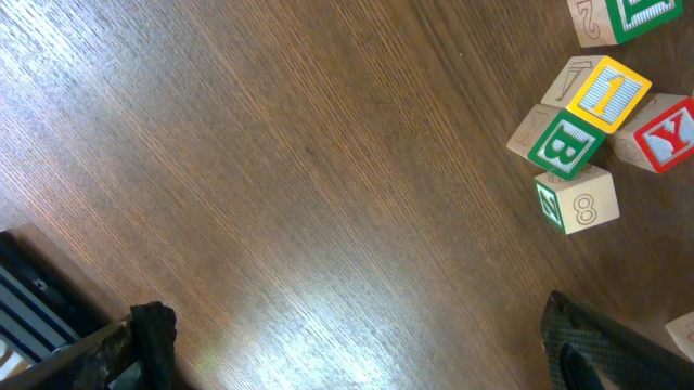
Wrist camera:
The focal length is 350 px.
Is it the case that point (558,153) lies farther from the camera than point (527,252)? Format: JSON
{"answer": false}
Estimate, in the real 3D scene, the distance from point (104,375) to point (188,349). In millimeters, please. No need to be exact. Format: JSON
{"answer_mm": 264}
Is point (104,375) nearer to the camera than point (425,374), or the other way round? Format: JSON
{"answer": "point (104,375)"}
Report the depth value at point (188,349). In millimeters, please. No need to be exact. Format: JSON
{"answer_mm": 295}
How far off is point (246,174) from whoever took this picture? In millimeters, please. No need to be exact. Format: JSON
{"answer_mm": 237}
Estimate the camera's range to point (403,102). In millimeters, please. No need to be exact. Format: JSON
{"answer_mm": 214}
